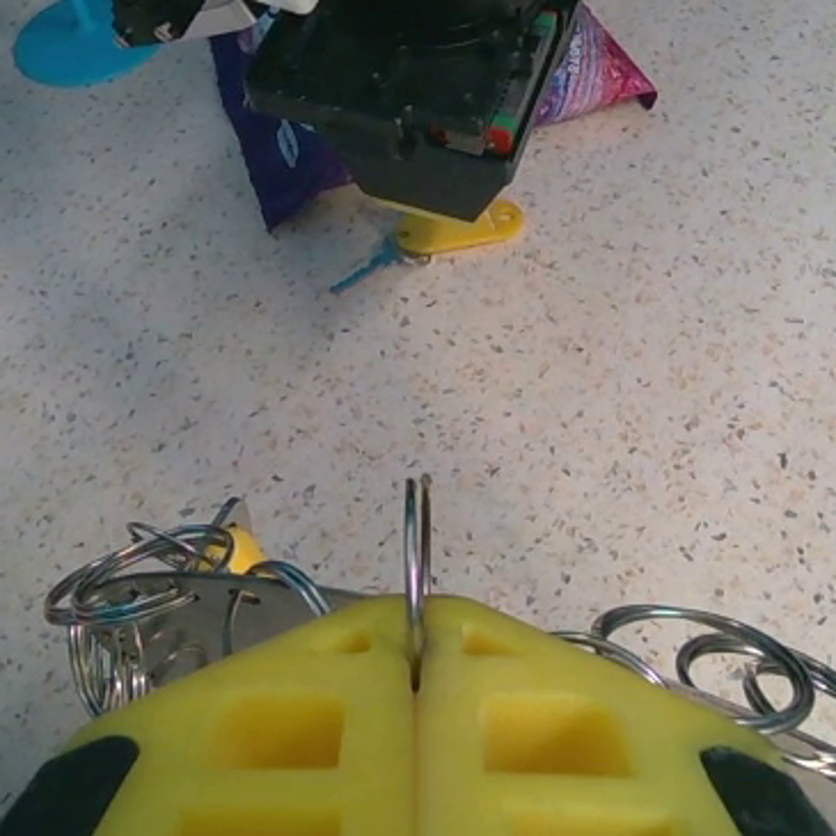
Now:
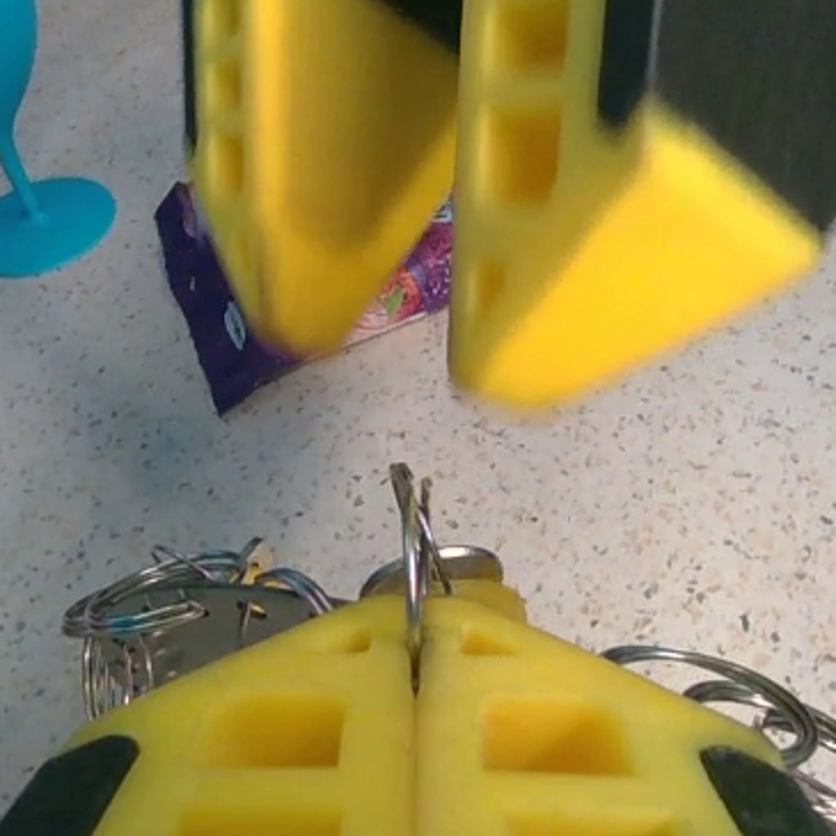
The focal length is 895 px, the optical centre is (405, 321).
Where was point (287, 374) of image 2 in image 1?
[340, 192]
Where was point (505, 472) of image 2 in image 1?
[553, 303]
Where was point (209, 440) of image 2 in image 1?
[258, 255]
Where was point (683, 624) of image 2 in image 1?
[721, 456]
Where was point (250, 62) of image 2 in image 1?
moved
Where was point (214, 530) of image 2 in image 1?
[261, 340]
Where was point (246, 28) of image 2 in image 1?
moved
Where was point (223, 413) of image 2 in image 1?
[272, 229]
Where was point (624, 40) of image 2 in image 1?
moved
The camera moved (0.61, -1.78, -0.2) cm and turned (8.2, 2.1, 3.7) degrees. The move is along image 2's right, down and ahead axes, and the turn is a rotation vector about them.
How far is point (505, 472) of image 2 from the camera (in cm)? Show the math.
In image 1: (553, 303)
Lens distortion: small
Without the rotation = (553, 303) rotated by (-8.2, -2.1, -3.7) degrees = (523, 423)
Disparity in y = 423 − 472 = -49 px
Pixels from centre = 423 − 321 = 102 px
Depth = (focal length × move down − pixels from centre × move ahead) ÷ disparity = (895 × (-1.78) − 102 × (-0.2)) ÷ (-49) = (-1593.1 − (-20.4)) ÷ (-49) = -1572.7 ÷ (-49) = 32.1 cm
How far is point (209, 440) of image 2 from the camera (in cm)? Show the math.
In image 1: (258, 255)
Lens distortion: small
Without the rotation = (258, 255) rotated by (-8.2, -2.1, -3.7) degrees = (224, 394)
Disparity in y = 394 − 440 = -46 px
Pixels from centre = 394 − 321 = 73 px
Depth = (focal length × move down − pixels from centre × move ahead) ÷ disparity = (895 × (-1.78) − 73 × (-0.2)) ÷ (-46) = (-1593.1 − (-14.6)) ÷ (-46) = -1578.5 ÷ (-46) = 34.3 cm
